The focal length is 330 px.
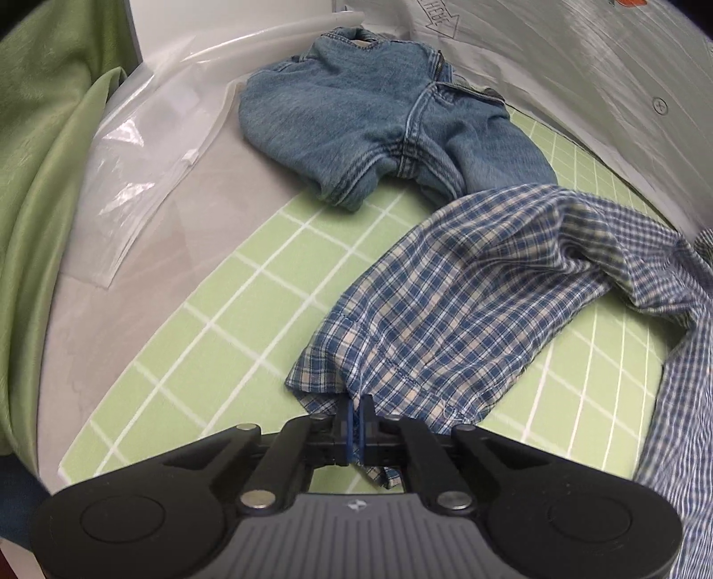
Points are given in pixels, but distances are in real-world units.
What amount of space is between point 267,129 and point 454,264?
0.649ft

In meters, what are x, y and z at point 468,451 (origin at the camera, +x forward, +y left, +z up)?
(0.080, -0.030, -0.034)

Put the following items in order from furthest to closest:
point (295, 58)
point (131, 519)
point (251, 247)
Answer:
point (295, 58) > point (251, 247) > point (131, 519)

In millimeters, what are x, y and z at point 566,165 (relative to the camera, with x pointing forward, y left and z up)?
(344, -283, 212)

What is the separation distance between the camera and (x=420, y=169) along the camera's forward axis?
0.227 m

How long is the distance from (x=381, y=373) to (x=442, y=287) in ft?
0.197

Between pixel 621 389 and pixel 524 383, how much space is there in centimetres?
10.5

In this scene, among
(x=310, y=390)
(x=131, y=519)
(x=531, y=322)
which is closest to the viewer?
(x=131, y=519)

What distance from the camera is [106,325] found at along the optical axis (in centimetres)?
16.5

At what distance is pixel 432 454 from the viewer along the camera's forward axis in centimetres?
7.7

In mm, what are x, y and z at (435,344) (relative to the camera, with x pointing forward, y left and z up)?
(177, -43, -12)

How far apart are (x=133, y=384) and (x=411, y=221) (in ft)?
0.707

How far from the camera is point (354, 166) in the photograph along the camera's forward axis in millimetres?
203

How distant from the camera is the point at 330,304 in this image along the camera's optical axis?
194 mm

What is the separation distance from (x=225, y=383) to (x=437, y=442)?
0.392 feet

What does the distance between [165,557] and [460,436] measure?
80 mm

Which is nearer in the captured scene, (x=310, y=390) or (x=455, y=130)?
(x=310, y=390)

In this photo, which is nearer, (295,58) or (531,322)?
(531,322)

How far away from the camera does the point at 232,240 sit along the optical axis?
0.677 feet

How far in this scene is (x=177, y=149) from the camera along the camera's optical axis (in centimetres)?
23.9

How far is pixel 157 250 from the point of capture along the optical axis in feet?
0.641

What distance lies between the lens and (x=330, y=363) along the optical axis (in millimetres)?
149

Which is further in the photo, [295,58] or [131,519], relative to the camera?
[295,58]
